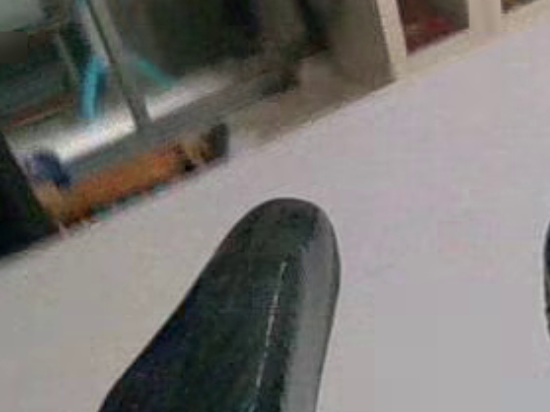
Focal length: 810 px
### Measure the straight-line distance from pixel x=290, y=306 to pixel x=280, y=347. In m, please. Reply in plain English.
Around 0.006 metres, point to point.

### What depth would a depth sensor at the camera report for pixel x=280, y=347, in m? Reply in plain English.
Maybe 0.071 metres.

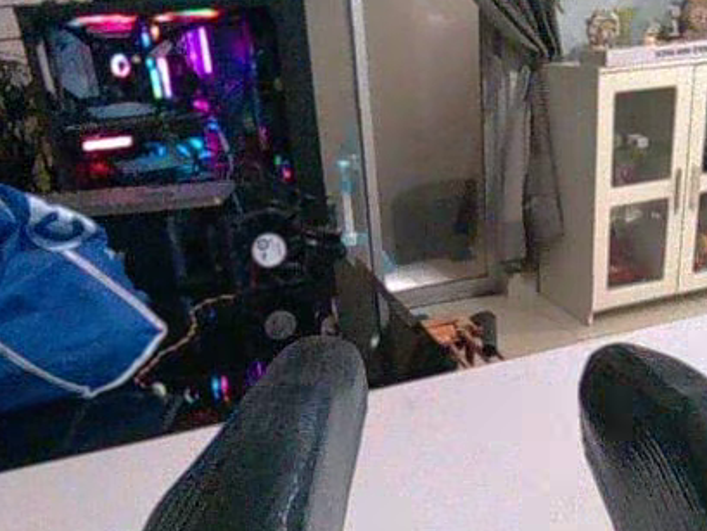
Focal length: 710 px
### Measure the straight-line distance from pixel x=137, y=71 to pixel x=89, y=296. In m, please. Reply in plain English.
Around 0.573 metres, point to point.

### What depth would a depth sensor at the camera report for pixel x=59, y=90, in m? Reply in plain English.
Maybe 1.212 metres.

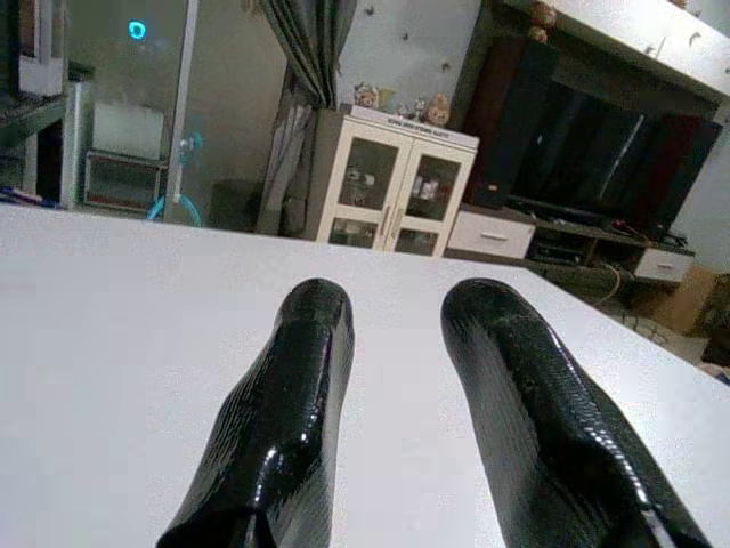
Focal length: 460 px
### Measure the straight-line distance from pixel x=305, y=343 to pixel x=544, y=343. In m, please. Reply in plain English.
Around 0.038 metres, point to point.

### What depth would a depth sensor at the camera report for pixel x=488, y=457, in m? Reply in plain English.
Maybe 0.083 metres.

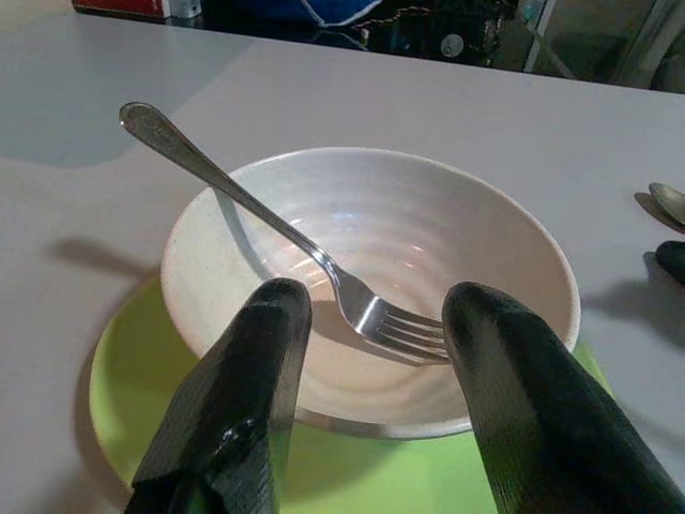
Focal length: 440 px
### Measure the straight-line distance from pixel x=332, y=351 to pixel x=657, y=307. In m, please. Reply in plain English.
Around 0.207 metres, point to point.

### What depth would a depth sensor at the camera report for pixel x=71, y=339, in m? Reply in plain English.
Maybe 0.212 metres.

